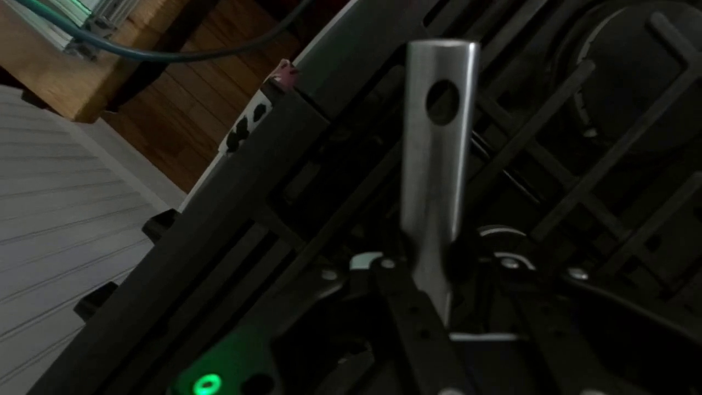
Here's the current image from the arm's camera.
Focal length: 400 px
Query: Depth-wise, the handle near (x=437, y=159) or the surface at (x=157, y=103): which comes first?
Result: The handle near (x=437, y=159)
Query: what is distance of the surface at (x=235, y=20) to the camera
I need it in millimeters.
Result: 1182 mm
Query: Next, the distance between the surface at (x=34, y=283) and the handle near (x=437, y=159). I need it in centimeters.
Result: 75.8 cm
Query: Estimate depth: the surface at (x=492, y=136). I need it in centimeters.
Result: 28.6 cm
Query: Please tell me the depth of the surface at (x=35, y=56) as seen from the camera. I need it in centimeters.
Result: 34.4 cm
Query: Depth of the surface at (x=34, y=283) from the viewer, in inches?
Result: 25.6 in
